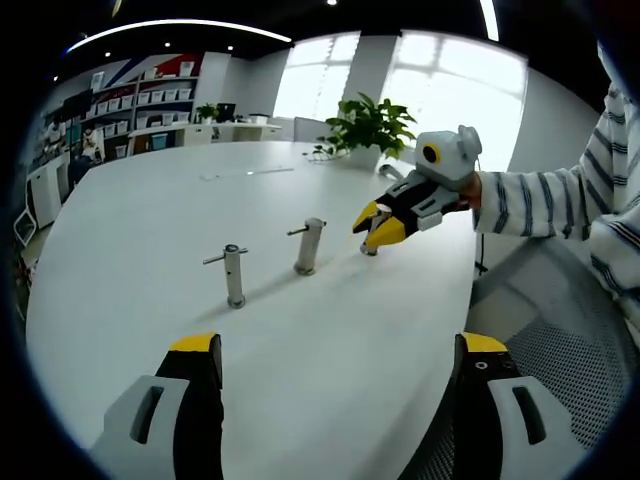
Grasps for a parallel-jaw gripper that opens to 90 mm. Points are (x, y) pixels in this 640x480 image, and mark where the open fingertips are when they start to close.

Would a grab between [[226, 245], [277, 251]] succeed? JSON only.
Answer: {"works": false, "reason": "misses"}

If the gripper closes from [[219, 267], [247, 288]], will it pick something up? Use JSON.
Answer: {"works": true}

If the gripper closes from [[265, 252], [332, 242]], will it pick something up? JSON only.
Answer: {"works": true}

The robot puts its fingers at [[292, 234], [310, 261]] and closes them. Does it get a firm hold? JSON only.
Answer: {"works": true}

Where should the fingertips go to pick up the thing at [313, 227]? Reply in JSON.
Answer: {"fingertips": [[284, 235], [328, 262]]}

